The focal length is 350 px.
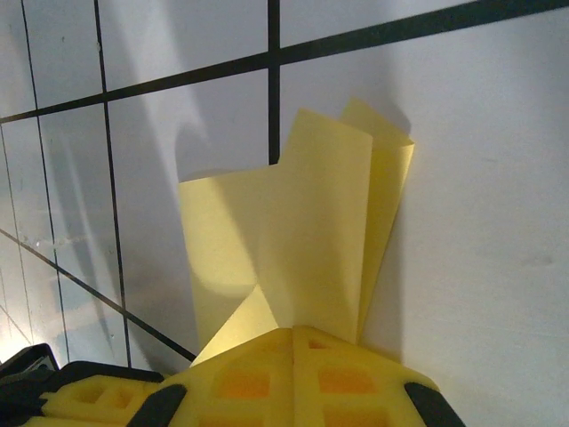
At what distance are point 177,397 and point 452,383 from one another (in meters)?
0.052

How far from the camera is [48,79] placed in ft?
0.635

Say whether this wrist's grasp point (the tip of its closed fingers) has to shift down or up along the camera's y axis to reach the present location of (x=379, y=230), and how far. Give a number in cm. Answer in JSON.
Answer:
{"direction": "up", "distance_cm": 3.2}

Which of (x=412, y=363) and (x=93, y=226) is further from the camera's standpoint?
(x=93, y=226)

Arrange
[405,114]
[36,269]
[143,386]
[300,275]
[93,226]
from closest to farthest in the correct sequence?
[405,114] < [300,275] < [143,386] < [93,226] < [36,269]

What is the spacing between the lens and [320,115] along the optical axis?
0.257 ft

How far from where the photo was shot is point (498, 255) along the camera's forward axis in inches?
2.36

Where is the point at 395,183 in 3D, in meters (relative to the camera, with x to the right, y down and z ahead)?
(0.022, -0.007, 0.070)

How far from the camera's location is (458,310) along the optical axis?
66 mm

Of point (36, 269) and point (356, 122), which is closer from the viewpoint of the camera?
point (356, 122)

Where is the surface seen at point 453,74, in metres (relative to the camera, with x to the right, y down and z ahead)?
(0.030, -0.025, 0.061)

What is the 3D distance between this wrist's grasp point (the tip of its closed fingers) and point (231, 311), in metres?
0.026

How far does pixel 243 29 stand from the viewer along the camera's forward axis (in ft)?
0.301

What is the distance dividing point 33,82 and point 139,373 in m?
0.188

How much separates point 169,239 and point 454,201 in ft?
0.332

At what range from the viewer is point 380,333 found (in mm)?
78

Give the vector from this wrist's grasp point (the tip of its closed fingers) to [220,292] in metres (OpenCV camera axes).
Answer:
(-0.022, -0.010, 0.020)

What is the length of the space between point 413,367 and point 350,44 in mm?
69

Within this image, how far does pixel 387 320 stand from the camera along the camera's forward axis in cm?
7.6

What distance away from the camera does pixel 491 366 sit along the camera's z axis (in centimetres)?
6.3

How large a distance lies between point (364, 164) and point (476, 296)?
32mm

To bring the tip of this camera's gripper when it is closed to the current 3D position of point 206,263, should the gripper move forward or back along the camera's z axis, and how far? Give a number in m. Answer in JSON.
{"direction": "forward", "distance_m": 0.023}

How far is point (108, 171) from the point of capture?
159 mm

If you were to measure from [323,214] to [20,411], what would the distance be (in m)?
0.120

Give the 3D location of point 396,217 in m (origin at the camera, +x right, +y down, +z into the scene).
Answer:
(0.023, 0.000, 0.071)

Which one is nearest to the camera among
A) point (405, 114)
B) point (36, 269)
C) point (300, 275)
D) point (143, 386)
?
point (405, 114)

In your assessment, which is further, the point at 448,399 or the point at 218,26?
the point at 218,26
